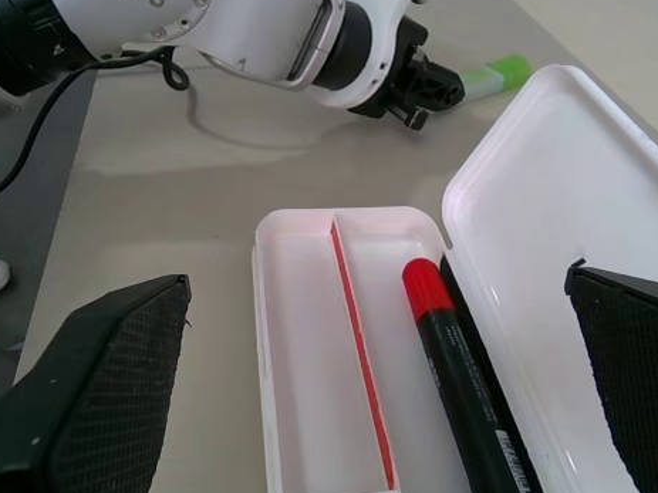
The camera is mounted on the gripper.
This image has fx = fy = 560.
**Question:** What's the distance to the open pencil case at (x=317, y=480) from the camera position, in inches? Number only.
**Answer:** 7.6

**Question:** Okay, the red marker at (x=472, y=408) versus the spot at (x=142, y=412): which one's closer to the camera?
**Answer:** spot at (x=142, y=412)

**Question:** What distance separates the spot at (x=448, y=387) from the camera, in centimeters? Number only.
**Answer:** 20.7

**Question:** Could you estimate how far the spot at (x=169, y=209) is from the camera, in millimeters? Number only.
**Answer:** 290

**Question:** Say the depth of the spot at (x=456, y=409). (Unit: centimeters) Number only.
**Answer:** 20.0

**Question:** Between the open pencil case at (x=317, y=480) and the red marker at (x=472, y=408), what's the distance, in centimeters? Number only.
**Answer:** 6.0

